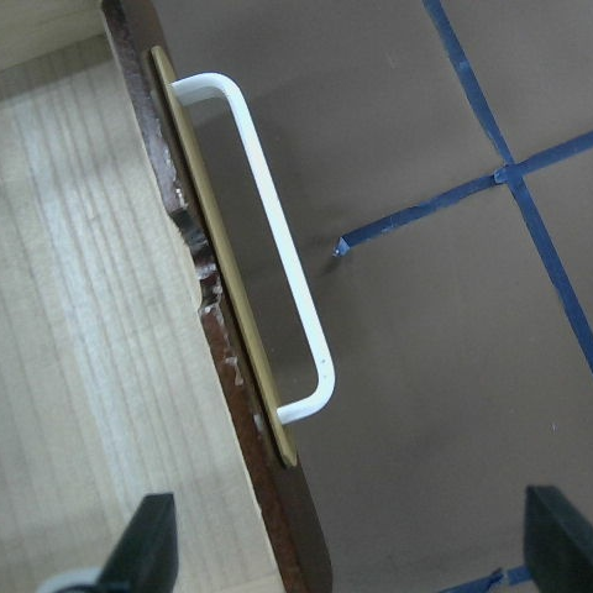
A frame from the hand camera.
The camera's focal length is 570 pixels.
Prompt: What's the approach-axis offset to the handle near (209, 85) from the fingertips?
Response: about 12.6 centimetres

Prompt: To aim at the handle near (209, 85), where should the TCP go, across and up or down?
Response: left by 5.7 centimetres, up by 14.8 centimetres

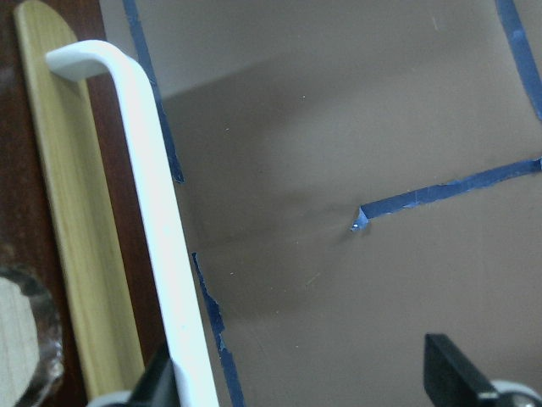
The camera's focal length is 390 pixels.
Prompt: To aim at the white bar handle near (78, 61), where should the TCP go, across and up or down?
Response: left by 8.6 centimetres, up by 11.3 centimetres

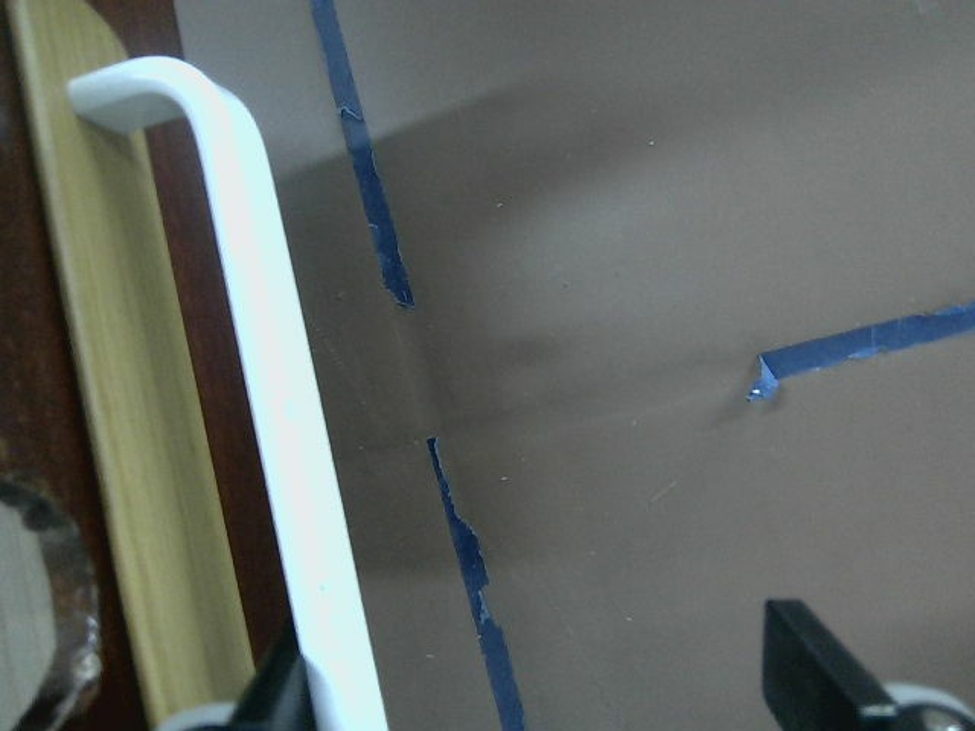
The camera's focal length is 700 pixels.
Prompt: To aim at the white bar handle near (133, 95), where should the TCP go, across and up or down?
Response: left by 8.6 centimetres, up by 11.6 centimetres

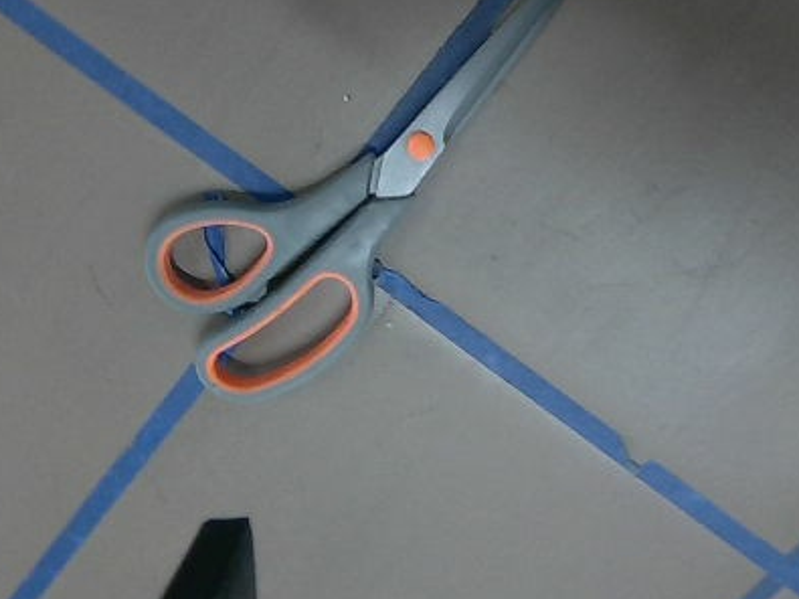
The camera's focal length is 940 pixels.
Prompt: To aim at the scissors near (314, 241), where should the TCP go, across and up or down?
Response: left by 5.9 centimetres, up by 3.1 centimetres

